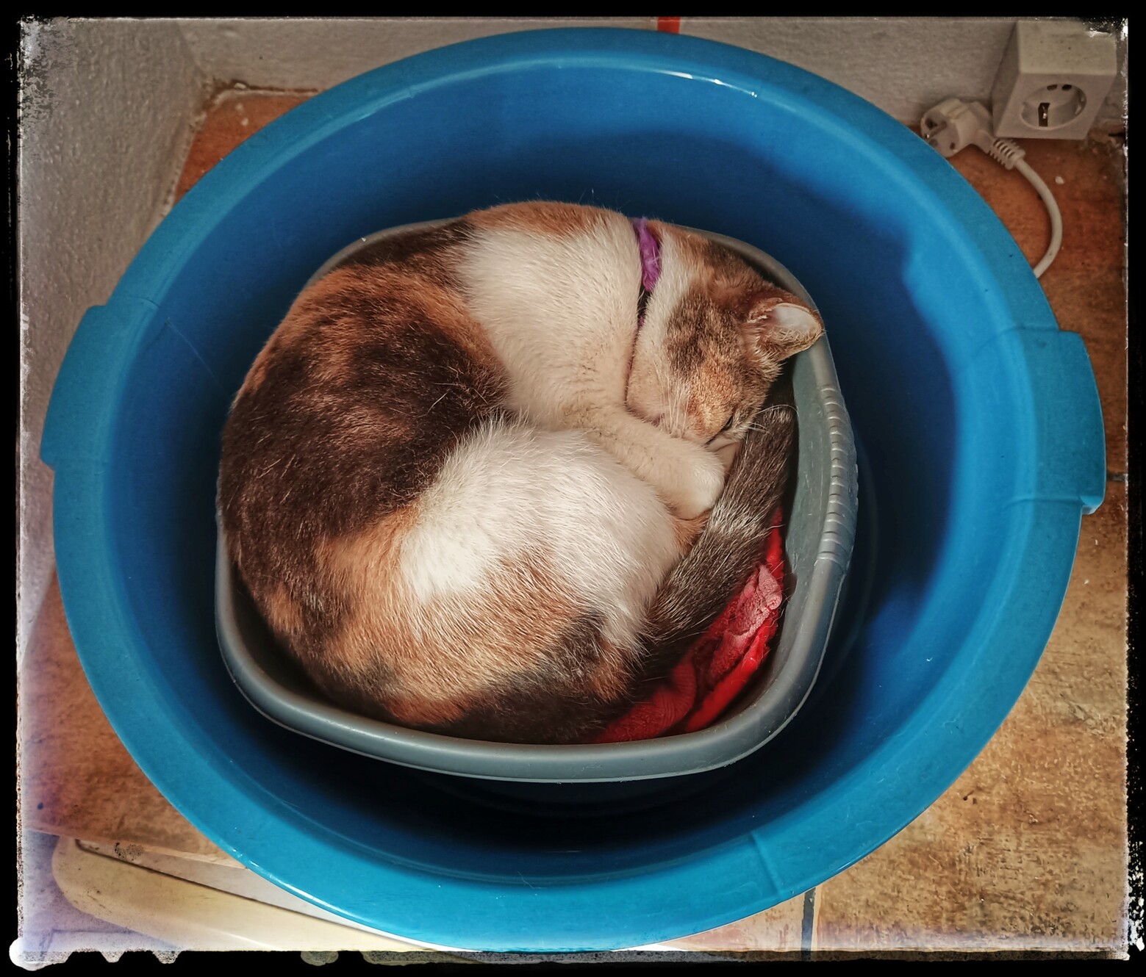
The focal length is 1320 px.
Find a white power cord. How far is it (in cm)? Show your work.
Location: (1004, 151)
Opposite edges: (940, 103), (1061, 245)
Span in the image = √((1061 − 940)² + (245 − 103)²) = 187 px
Physical span ≈ 12.6 cm
Depth = focal length × physical span ÷ span in the image = 1320 × 12.6 ÷ 187 = 88.9 cm
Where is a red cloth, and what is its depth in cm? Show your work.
Location: (713, 659)
Opposite edges: (647, 739), (782, 514)
Span in the image = √((782 − 647)² + (739 − 514)²) = 262 px
Physical span ≈ 14.5 cm
Depth = focal length × physical span ÷ span in the image = 1320 × 14.5 ÷ 262 = 73.1 cm
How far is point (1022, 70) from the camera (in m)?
0.84
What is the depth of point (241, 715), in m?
0.72
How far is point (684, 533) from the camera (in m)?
0.74
